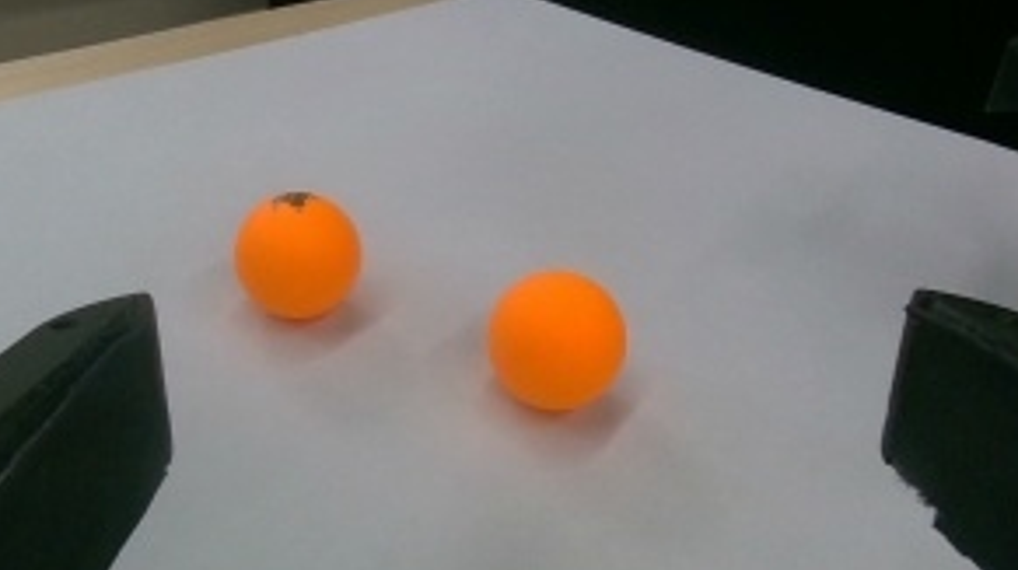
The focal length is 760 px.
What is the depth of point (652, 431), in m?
0.224
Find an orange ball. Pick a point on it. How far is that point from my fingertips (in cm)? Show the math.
Where the fingertips would meet: at (512, 323), depth ≈ 11.4 cm
Orange ball: at (295, 253), depth ≈ 22.7 cm
Forward = object depth - fingertip depth = 22.7 - 11.4 = 11.3 cm
Right of the fingertips ≈ -5.5 cm
Down from the fingertips ≈ -1.3 cm
Straight-line distance = sqrt(forward^2 + right^2 + down^2) = sqrt(11.3^2 + (-5.5)^2 + (-1.3)^2) = 12.6 cm
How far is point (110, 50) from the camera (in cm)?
47.7
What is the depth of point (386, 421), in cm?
21.8
